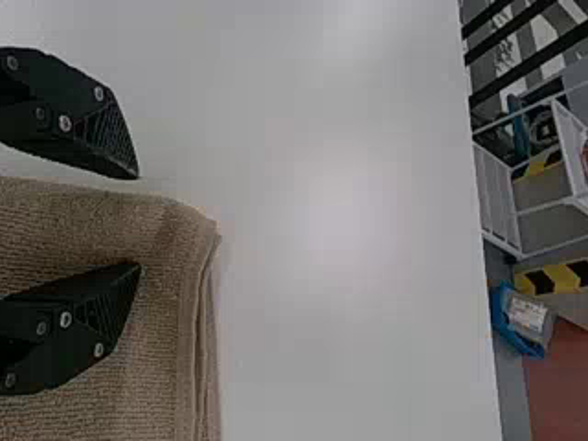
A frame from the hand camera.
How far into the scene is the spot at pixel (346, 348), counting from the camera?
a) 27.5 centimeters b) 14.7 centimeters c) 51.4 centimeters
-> a
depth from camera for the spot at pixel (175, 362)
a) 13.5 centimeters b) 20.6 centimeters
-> b
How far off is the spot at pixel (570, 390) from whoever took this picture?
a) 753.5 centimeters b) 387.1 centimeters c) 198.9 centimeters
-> c
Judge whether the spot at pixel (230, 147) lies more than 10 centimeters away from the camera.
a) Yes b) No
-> a
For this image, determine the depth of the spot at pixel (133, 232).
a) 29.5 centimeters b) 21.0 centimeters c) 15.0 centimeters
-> b
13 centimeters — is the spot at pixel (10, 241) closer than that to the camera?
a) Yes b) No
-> b
